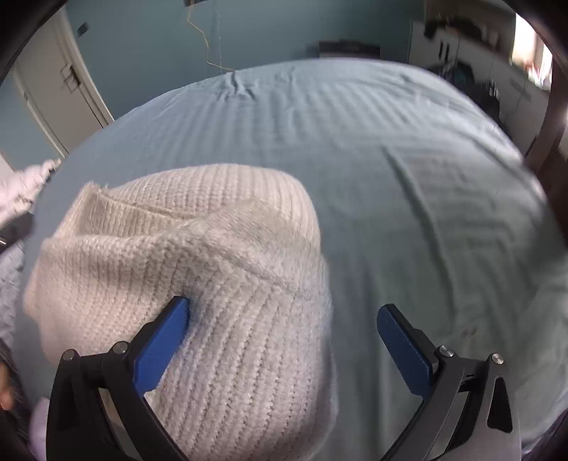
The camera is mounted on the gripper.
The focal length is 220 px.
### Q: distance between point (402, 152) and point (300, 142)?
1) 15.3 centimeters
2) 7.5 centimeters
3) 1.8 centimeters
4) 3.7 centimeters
1)

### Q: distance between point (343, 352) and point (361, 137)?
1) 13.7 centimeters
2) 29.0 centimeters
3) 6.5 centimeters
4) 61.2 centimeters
2)

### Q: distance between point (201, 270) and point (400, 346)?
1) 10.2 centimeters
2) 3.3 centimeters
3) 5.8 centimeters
1)

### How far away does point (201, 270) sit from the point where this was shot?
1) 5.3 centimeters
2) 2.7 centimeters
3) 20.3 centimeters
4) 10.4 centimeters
4)

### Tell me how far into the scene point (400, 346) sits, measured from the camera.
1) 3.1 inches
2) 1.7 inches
1)

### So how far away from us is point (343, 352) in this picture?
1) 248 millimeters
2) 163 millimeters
2)

